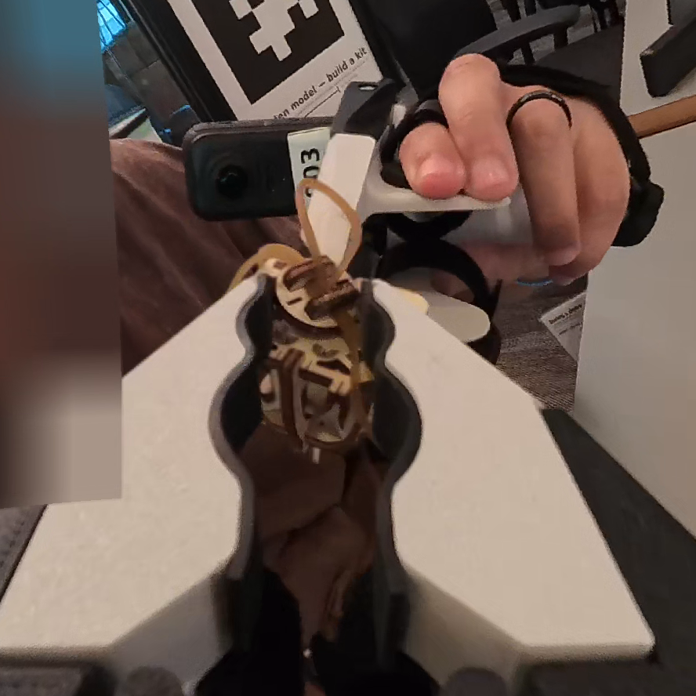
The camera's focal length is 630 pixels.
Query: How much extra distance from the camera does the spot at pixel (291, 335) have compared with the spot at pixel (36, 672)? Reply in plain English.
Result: Looks like 8.6 cm.
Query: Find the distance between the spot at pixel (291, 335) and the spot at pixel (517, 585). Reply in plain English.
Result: 8.8 cm
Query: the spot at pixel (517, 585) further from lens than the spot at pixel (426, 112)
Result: no
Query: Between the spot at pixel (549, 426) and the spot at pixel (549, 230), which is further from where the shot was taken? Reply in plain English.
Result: The spot at pixel (549, 230) is more distant.
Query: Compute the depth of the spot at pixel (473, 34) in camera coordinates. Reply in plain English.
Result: It's roughly 150.2 cm from the lens.
